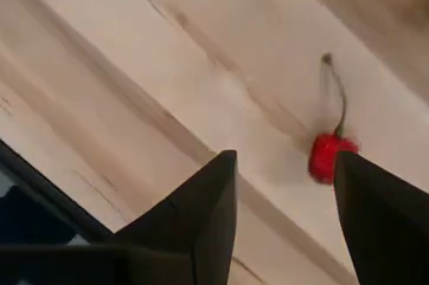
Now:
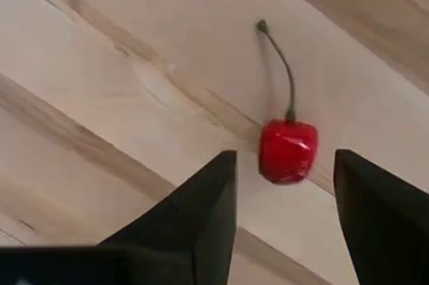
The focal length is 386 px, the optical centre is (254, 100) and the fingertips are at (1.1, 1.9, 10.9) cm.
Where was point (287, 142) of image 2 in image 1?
[333, 151]
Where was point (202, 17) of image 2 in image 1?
[280, 44]
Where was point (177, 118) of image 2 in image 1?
[246, 119]
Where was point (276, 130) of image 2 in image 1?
[326, 140]
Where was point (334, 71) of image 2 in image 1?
[380, 102]
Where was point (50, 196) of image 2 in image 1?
[130, 162]
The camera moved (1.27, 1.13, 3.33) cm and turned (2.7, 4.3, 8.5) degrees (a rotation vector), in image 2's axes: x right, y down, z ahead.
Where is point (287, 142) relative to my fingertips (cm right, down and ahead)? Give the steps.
Same point in image 1: (333, 151)
Lens distortion: small
Corrected for the turn = (333, 151) rotated by (-2.7, -4.3, -8.5) degrees = (312, 159)
Parallax in x = 312 - 287 = 25 px
Pixels from centre = 312 - 254 = 58 px
Depth = (focal length · move right - pixels from centre · move ahead) / parallax = (386 · 1.27 - 58 · 3.33) / 25 = (490.22 - 193.14) / 25 = 297.08 / 25 = 11.9 cm
Right of the camera = (x - centre x) · depth / focal length = (287 - 254) · 11.9 / 386 = 1.0 cm
Down from the camera = (y - centre y) · depth / focal length = (142 - 100) · 11.9 / 386 = 1.3 cm
Offset = (right, down, depth) - fingertips = (1.0, 1.3, 11.9) - (1.1, 1.9, 10.9) = (-0.1, -0.6, 1.0) cm
Between the fingers? maybe
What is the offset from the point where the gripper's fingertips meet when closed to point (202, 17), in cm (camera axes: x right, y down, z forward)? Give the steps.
Same point in image 1: (280, 44)
Lens distortion: small
Corrected for the turn = (280, 44) rotated by (-2.7, -4.3, -8.5) degrees = (244, 61)
Parallax in y = 61 - 17 = 44 px
Pixels from centre = 61 - 100 = -39 px
Depth = (focal length · move down - pixels from centre · move ahead) / parallax = (386 · 1.13 - (-39) · 3.33) / 44 = (436.18 - (-129.87)) / 44 = 566.05 / 44 = 12.9 cm
Right of the camera = (x - centre x) · depth / focal length = (202 - 254) · 12.9 / 386 = -1.7 cm
Down from the camera = (y - centre y) · depth / focal length = (17 - 100) · 12.9 / 386 = -2.8 cm
Offset = (right, down, depth) - fingertips = (-1.7, -2.8, 12.9) - (1.1, 1.9, 10.9) = (-2.8, -4.7, 2.0) cm
Between the fingers? no
